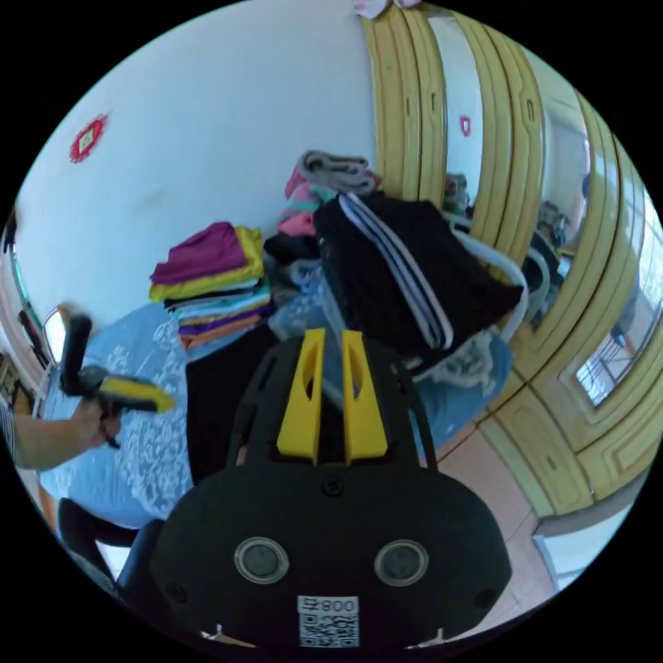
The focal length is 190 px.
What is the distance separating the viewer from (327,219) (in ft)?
1.282

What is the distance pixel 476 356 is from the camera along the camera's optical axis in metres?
0.458

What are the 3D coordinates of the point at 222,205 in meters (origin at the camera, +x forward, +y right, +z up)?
(0.679, -0.506, 0.598)

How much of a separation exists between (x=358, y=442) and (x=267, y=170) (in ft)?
3.485

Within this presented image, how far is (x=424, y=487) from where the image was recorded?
0.142 feet

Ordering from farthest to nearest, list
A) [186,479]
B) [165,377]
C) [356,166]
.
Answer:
[356,166] → [165,377] → [186,479]

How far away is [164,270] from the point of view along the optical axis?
1.284 feet

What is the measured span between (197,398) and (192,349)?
0.282 meters

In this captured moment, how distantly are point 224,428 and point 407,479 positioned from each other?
0.295 meters

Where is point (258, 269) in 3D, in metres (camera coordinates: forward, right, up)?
(0.457, -0.192, 0.172)

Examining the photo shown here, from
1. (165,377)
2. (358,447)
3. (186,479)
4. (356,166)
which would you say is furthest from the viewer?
(356,166)

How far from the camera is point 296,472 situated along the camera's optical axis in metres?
0.048

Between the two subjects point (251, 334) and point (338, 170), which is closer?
point (251, 334)

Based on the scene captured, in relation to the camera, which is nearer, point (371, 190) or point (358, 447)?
point (358, 447)

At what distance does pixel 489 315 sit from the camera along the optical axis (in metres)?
0.303

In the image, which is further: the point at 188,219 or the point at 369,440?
the point at 188,219

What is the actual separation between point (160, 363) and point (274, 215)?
0.822m

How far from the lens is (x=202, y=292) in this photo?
42.3 cm

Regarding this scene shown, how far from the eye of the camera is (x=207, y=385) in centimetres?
29.6

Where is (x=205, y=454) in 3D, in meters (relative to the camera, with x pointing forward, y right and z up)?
(0.214, -0.186, -0.168)

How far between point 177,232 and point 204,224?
133 mm

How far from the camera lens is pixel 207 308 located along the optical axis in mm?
448

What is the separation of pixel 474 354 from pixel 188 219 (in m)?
1.204
